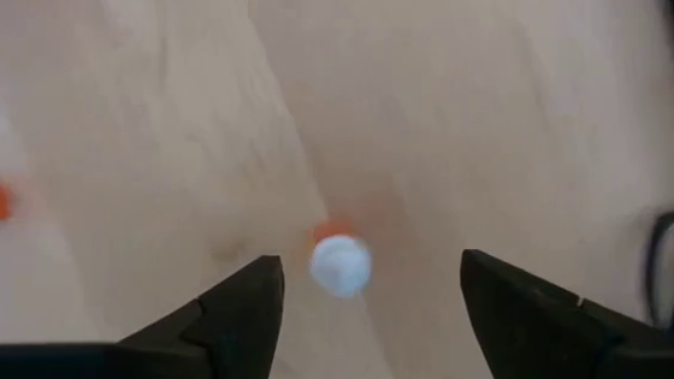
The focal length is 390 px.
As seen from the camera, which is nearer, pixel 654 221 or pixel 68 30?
pixel 68 30

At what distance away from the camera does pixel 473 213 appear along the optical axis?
0.506ft

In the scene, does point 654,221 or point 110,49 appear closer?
point 110,49

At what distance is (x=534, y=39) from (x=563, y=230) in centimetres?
7.7

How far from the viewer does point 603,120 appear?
156mm

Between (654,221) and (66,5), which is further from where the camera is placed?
(654,221)

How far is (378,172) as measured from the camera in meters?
0.150

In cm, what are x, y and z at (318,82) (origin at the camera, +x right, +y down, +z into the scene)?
(-0.7, -4.0, 14.7)

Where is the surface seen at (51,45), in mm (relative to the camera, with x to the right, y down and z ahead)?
(-102, -51, 138)

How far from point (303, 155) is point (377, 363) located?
0.088 metres

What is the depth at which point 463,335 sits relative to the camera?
0.157 m

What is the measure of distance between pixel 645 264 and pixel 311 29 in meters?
0.167

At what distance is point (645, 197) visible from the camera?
160mm

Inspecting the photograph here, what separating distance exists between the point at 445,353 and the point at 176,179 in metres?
0.126

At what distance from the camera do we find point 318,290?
5.95 inches

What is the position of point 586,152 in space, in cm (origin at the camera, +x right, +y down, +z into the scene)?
(10.1, -1.5, 15.7)

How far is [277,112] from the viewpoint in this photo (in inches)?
5.75

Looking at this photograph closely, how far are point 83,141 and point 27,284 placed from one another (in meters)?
0.057

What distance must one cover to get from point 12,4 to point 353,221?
14.3 centimetres

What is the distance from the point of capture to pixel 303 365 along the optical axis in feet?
0.499

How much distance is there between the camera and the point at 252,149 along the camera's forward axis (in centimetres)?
14.6
